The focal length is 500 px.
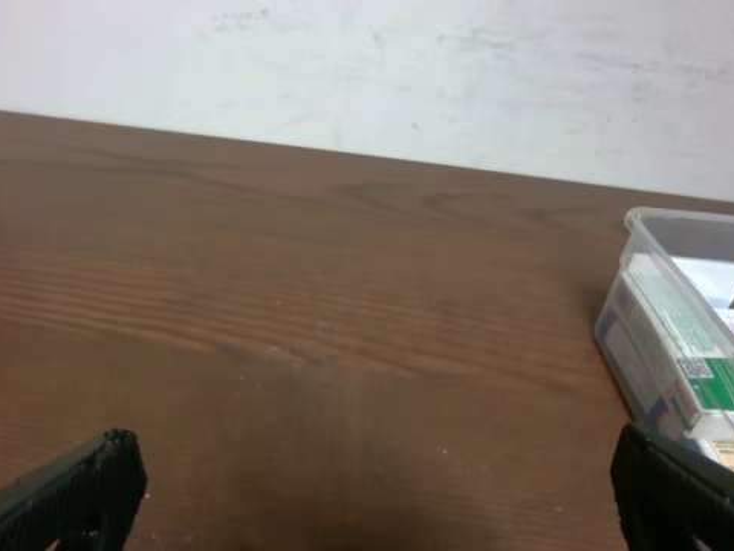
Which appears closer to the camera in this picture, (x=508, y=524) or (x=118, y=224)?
(x=508, y=524)

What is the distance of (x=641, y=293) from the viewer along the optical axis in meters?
0.328

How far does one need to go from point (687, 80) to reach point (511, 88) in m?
0.189

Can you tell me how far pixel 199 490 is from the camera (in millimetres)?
253

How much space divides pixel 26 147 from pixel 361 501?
53.4cm

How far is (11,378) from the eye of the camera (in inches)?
11.66

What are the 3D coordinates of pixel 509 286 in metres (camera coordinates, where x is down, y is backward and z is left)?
(0.010, -0.423, -0.122)

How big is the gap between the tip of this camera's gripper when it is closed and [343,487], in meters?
0.185

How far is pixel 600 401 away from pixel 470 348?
0.092m

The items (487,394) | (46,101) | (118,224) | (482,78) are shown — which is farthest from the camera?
(46,101)

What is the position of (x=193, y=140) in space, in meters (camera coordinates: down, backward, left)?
(-0.164, -0.599, 0.210)

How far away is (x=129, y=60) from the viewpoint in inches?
22.42

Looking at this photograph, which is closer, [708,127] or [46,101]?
[708,127]

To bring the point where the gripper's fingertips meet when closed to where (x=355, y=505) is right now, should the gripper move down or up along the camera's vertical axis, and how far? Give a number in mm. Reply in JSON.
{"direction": "down", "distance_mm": 85}

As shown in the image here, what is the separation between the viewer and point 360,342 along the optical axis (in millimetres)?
352

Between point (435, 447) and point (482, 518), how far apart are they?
0.150 feet

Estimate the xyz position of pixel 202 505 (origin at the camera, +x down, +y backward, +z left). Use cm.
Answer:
(11.5, -24.7, 8.2)

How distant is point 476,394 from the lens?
32.5 cm

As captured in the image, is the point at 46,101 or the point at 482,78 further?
the point at 46,101

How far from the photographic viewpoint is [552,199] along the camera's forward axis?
22.35 inches

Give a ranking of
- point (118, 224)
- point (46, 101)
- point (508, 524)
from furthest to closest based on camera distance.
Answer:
point (46, 101)
point (118, 224)
point (508, 524)

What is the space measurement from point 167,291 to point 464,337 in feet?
0.738

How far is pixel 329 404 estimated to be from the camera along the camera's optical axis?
0.306m

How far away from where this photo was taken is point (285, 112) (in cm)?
59.1

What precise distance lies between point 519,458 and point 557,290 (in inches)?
7.23

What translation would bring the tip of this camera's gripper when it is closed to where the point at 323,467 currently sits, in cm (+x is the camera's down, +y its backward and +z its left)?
(7.1, -17.5, 2.3)

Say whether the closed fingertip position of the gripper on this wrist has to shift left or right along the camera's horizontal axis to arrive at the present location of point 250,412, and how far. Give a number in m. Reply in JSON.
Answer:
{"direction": "left", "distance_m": 0.068}
